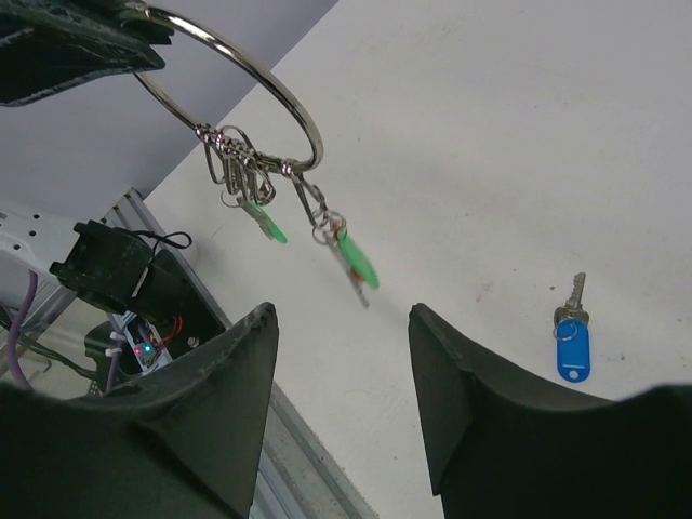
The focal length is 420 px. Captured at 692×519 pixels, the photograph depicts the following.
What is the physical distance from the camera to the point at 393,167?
19.45 inches

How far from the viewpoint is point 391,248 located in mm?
440

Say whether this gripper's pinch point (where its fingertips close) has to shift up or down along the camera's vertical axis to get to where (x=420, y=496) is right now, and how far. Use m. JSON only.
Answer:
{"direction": "down", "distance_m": 0.161}

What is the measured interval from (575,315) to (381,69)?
430 millimetres

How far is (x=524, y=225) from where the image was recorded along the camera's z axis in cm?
38.7

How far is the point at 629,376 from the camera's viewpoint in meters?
0.298

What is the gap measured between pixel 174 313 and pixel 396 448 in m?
0.321

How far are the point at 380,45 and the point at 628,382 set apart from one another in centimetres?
54.0

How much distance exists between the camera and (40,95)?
0.528ft

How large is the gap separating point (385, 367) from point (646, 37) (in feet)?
1.397

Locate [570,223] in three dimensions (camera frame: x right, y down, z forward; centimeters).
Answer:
(19.7, -3.5, 37.0)

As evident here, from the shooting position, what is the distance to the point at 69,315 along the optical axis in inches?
27.32

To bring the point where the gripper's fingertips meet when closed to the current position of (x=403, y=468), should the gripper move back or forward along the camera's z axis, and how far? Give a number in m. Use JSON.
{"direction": "forward", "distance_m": 0.185}

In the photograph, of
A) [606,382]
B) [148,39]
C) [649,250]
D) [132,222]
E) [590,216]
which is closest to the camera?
[148,39]

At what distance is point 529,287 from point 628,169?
0.461 feet

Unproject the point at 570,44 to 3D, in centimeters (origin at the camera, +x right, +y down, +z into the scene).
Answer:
(24.9, -24.3, 46.5)

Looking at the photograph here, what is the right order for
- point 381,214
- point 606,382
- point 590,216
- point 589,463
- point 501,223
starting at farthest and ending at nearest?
point 381,214 > point 501,223 > point 590,216 > point 606,382 > point 589,463

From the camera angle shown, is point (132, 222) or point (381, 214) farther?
point (132, 222)

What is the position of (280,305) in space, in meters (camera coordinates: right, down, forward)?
(-0.074, 0.048, 0.469)

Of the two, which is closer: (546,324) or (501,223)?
(546,324)

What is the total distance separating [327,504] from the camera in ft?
1.148

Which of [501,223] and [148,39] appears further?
[501,223]

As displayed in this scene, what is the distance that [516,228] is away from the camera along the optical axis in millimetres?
390

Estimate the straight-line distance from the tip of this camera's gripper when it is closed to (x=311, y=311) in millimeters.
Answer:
301

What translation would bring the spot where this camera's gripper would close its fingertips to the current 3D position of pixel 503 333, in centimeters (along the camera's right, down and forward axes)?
(13.2, 4.2, 20.1)

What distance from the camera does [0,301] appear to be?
2.309ft

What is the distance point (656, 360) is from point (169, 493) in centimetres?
34.0
